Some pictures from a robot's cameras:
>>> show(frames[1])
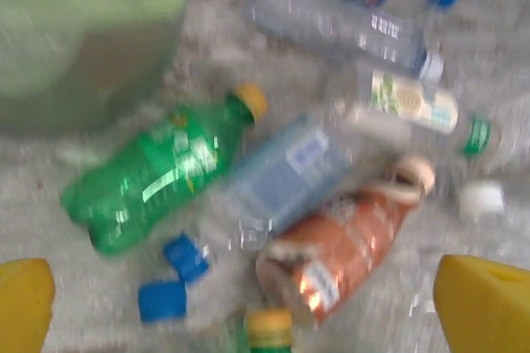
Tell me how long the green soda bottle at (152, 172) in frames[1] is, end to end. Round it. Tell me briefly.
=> Around 15 cm, longest side.
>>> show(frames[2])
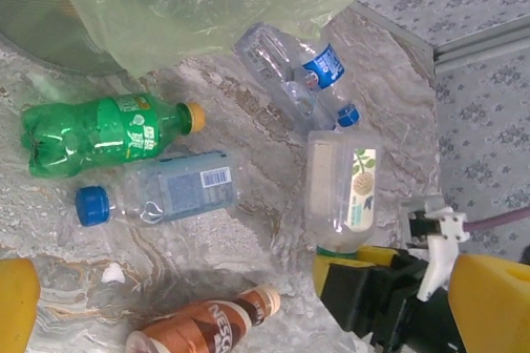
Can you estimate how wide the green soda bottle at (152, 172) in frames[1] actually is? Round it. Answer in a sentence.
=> I'd say 5 cm.
